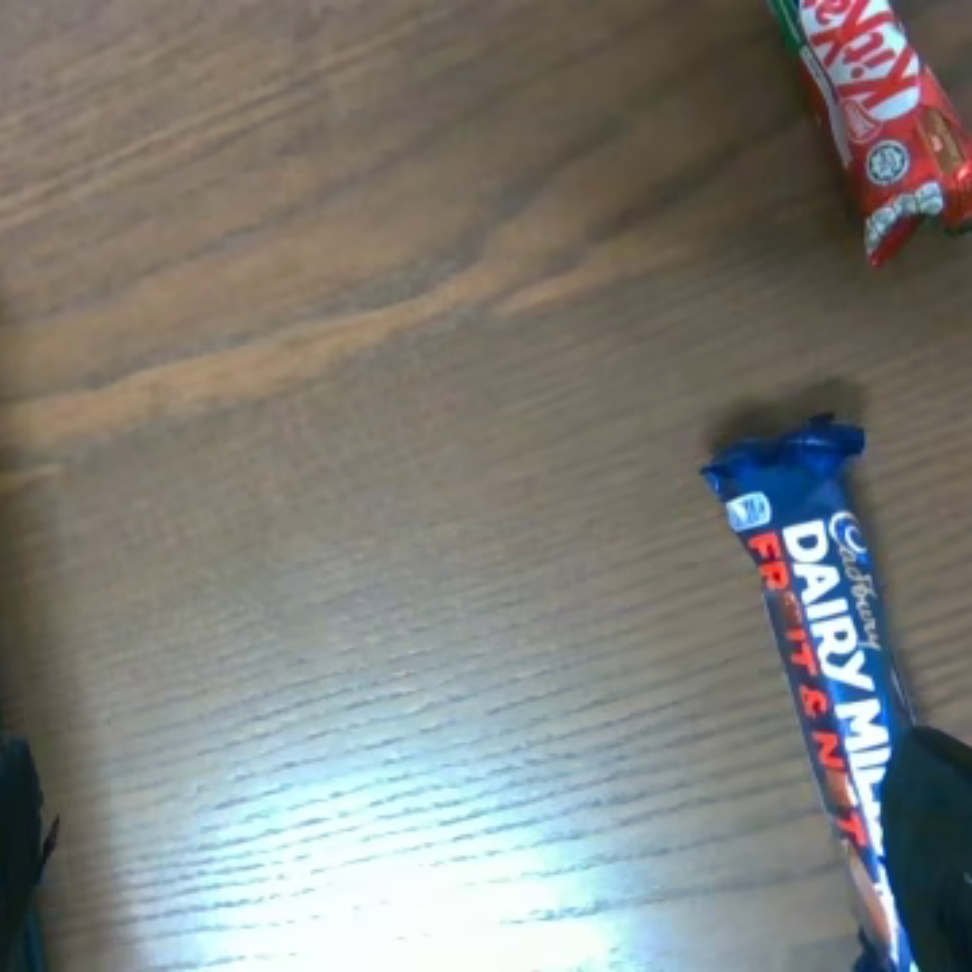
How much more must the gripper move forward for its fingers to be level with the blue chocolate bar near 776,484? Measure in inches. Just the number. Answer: 4.6
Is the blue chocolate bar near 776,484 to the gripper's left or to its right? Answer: right
